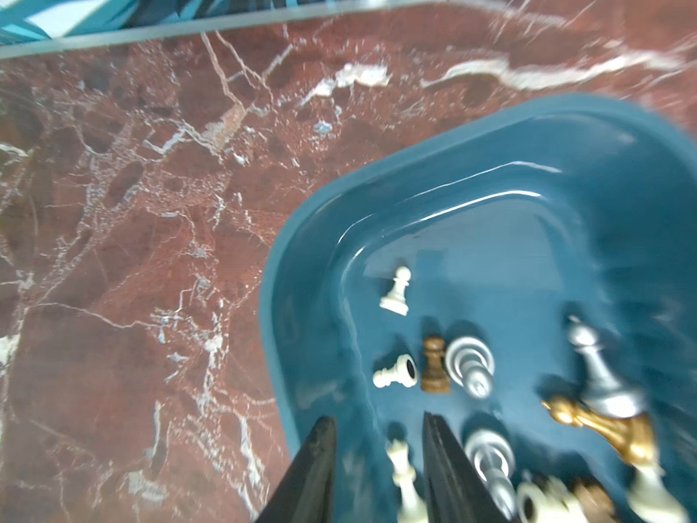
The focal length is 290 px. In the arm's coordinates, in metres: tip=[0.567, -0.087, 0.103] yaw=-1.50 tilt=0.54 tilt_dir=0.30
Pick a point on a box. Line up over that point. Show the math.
Box: pixel (550, 151)
Spot straight below the gripper: (395, 364)
Gap right in the image ≈ 0.068 m
Gap up in the image ≈ 0.093 m
Image right, in the arm's axes = (cos(yaw), sin(yaw)) = (cos(-1.50), sin(-1.50)) = (0.071, -0.997)
Image up, in the arm's axes = (-sin(yaw), cos(yaw)) = (0.997, 0.071)
Move = gap right · image right + gap up · image up = 0.068 · (0.071, -0.997) + 0.093 · (0.997, 0.071) = (0.098, -0.061) m
Goal = tip + move = (0.567, -0.087) + (0.098, -0.061) = (0.665, -0.148) m
Length of the move = √(0.098² + (-0.061)²) = 0.115 m
Lined up before moving (within 0.02 m)? 0.115 ≥ 0.02, so no
